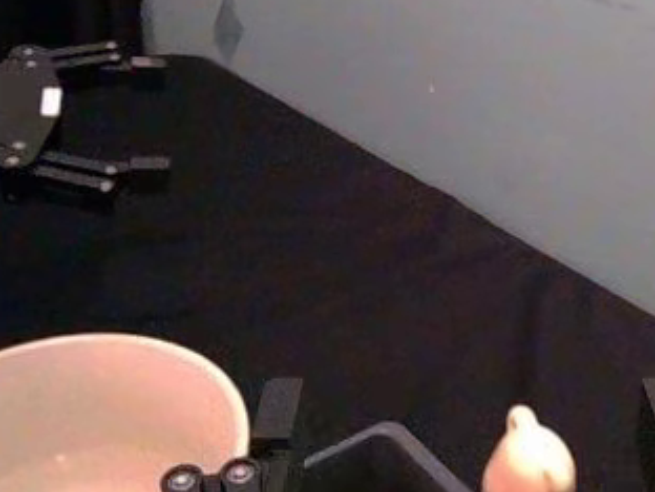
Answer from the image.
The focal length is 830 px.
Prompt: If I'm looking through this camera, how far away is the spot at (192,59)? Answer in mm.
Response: About 919 mm

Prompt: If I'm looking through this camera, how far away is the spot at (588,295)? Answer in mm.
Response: About 497 mm

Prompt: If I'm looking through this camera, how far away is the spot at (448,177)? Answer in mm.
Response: About 627 mm

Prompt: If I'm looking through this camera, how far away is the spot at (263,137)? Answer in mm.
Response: About 726 mm

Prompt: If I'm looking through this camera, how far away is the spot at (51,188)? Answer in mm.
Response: About 401 mm

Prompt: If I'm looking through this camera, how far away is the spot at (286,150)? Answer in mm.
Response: About 701 mm

